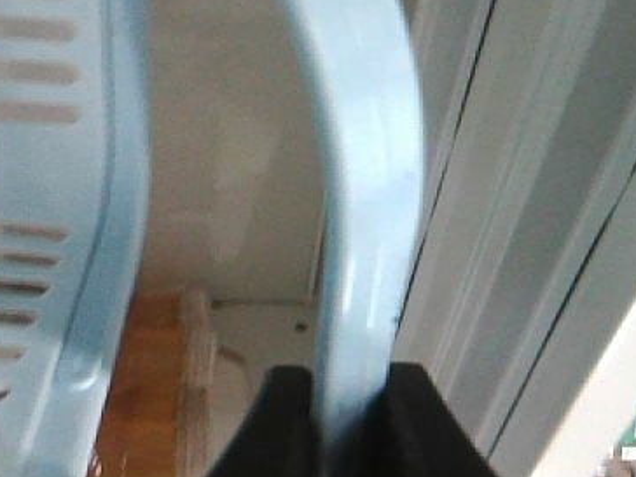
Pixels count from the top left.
In this photo, of the spot at (109, 46) and the spot at (200, 121), the more distant one is the spot at (200, 121).
The 3D distance between the spot at (21, 451) and the spot at (93, 414) comes to 30 mm.
The real-world distance between the spot at (332, 317) and the spot at (200, 121) is approximately 508 mm.
The Euclidean distance from the spot at (348, 359) to the spot at (320, 14) measures 40 mm.
The distance between the lens and the spot at (93, 414) is 251 mm.
